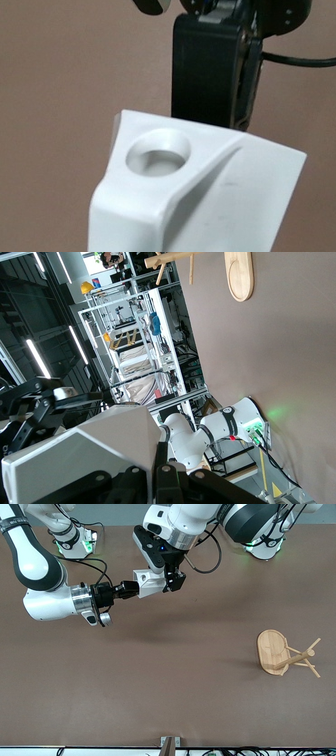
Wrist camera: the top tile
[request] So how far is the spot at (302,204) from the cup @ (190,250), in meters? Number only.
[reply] 0.514
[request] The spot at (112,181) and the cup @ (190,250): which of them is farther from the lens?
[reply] cup @ (190,250)
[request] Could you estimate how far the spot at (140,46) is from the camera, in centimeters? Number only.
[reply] 66.0
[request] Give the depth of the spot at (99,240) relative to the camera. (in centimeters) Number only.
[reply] 11.9
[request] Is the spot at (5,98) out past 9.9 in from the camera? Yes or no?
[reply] Yes
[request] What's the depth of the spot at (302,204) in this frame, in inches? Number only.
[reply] 23.5
